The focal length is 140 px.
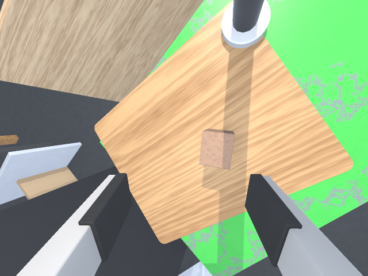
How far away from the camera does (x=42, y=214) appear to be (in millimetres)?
429

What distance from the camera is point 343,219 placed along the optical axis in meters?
1.069

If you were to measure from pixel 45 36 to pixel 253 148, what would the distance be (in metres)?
0.596

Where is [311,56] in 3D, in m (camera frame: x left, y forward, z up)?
(-0.245, 0.276, 0.157)

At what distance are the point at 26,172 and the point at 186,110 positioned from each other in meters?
1.969

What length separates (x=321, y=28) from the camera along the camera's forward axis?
26.8 cm

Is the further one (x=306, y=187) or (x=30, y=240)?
(x=30, y=240)

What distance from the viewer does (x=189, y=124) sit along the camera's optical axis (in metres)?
0.359

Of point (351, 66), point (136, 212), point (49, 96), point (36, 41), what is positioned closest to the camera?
point (351, 66)

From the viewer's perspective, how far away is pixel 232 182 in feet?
1.126

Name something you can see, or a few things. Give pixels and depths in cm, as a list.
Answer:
- box (216,148): 25.9 cm

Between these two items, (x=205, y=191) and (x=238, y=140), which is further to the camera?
(x=205, y=191)

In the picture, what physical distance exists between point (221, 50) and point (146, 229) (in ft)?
2.331

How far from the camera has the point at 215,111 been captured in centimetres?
33.7

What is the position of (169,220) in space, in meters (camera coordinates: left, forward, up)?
(0.041, 0.405, -0.232)

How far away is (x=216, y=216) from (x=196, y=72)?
0.357 meters

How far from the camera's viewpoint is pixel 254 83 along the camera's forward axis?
30.7 cm

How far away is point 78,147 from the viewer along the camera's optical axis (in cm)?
175.4
